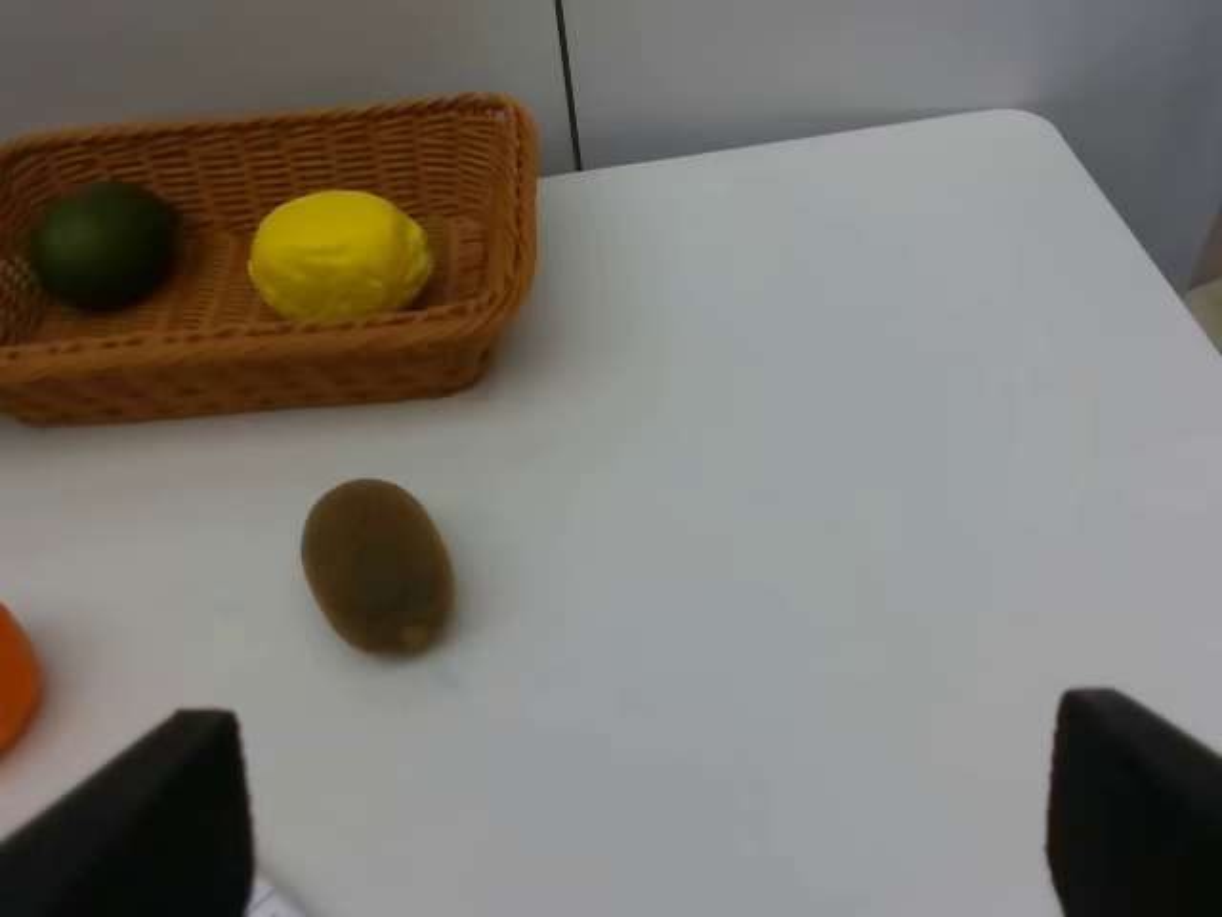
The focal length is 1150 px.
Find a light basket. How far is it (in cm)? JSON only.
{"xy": [289, 362], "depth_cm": 50.3}
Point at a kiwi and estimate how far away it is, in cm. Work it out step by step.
Pixel: (377, 566)
Edge pixels: (338, 488), (420, 652)
Size in the image = sqrt((420 - 338)^2 + (652 - 488)^2) = 183 px
Physical size ≈ 7.4 cm
Depth = focal length * physical size / size in the image = 1150 * 7.4 / 183 = 46.5 cm
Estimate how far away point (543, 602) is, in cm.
46.5
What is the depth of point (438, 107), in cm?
64.5
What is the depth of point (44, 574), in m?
0.494
